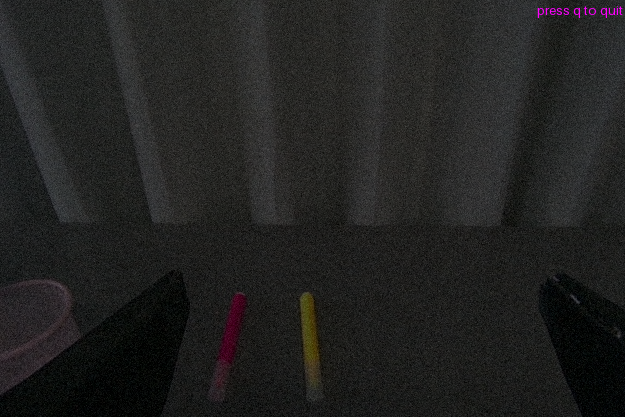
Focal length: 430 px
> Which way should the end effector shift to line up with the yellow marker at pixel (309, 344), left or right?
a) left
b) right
a
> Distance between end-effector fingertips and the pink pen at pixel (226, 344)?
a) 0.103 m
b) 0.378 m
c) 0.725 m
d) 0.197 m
b
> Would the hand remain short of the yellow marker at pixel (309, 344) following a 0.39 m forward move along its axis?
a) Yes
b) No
b
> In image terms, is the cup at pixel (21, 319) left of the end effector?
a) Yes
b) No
a
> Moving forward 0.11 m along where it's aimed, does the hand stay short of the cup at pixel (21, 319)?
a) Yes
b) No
a
